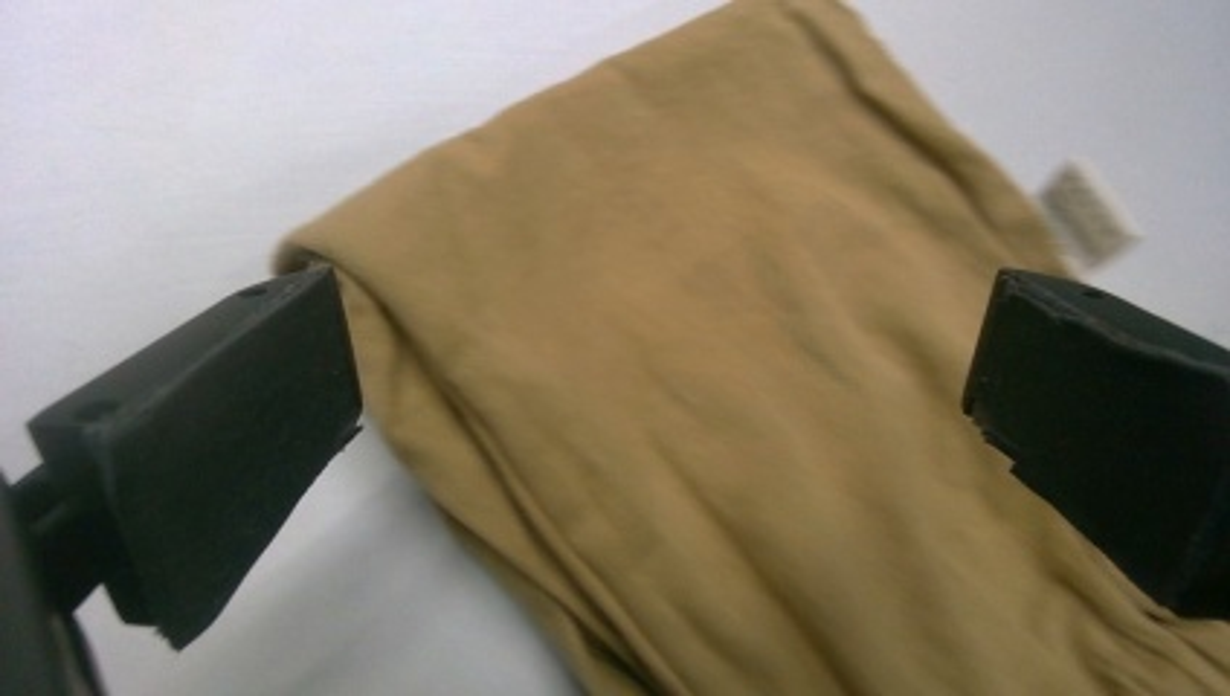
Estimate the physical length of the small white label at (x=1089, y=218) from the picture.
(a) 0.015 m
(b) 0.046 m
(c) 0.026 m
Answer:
(c)
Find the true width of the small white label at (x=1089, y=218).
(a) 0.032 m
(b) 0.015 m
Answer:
(b)
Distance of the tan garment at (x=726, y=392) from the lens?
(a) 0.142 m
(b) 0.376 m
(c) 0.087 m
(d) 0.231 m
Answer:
(a)
